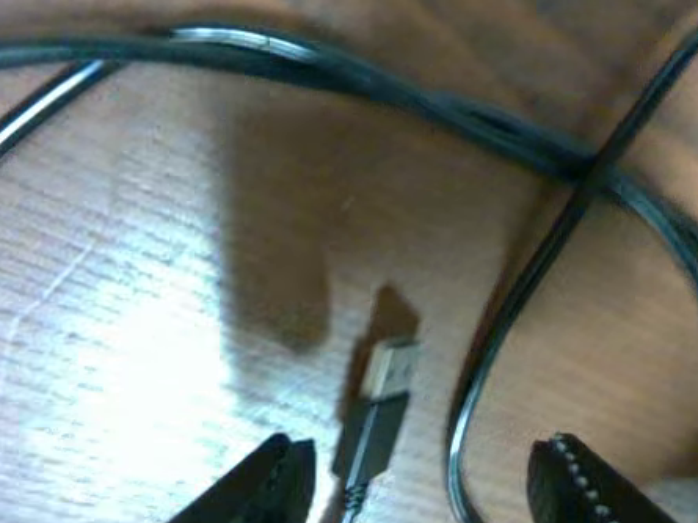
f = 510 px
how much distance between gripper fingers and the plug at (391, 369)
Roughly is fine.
0.03m
